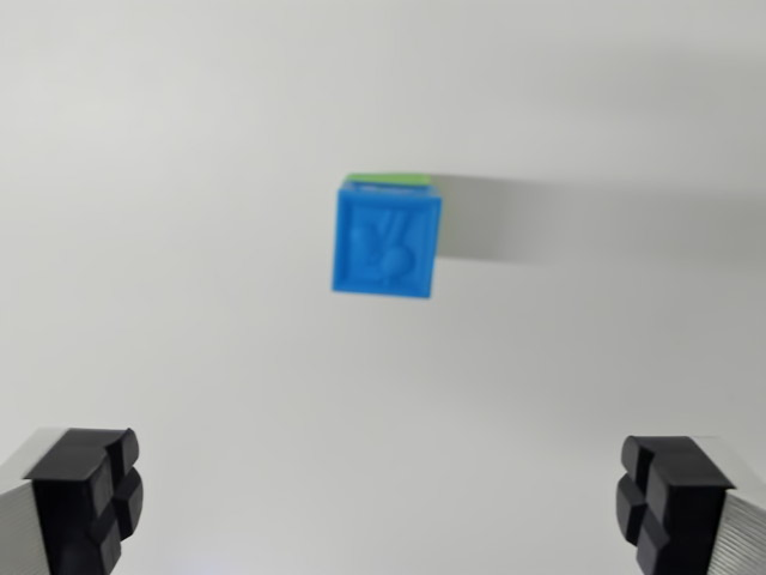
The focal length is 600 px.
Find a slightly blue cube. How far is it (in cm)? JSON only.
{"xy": [387, 232], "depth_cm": 31.4}
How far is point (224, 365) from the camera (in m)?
0.44
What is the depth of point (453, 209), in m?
0.41
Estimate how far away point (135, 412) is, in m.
0.45
